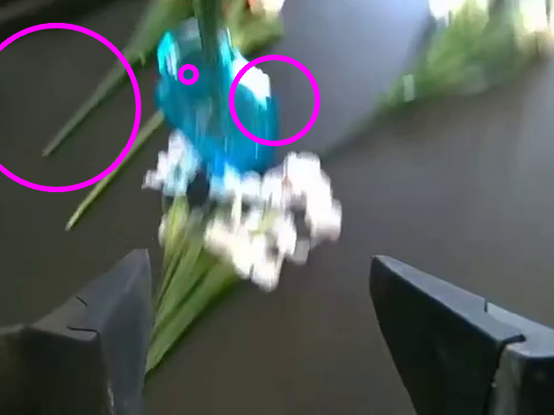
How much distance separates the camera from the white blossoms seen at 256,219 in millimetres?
Roughly 295 millimetres.
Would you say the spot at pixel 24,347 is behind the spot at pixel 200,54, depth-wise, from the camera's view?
No.
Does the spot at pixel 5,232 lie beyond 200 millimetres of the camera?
Yes.
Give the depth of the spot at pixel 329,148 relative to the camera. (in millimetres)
Roughly 334 millimetres.
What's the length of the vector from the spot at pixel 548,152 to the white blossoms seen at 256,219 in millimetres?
Roughly 238 millimetres.
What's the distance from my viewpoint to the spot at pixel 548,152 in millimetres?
Roughly 311 millimetres.
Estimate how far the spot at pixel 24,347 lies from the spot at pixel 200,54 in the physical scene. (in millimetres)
Roughly 218 millimetres.
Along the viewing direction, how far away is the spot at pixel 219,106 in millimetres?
Roughly 250 millimetres.
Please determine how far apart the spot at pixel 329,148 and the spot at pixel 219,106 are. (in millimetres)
Roughly 120 millimetres.
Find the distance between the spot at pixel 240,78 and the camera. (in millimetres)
Roughly 250 millimetres.
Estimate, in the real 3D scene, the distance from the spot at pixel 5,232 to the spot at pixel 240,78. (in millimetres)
Roughly 276 millimetres.
